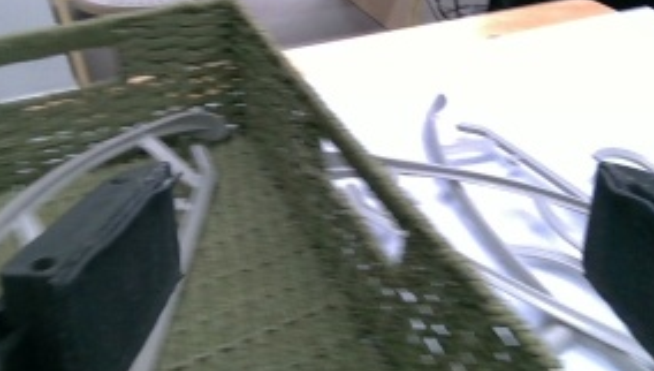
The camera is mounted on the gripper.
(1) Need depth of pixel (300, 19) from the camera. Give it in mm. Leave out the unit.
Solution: 1968
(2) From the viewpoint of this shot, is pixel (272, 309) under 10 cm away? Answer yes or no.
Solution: no
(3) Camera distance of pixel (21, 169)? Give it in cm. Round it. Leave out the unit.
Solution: 34
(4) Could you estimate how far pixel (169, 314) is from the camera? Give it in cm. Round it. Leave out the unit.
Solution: 28
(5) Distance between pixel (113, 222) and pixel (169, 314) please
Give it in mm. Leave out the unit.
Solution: 223
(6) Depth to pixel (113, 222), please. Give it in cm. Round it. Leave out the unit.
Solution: 8
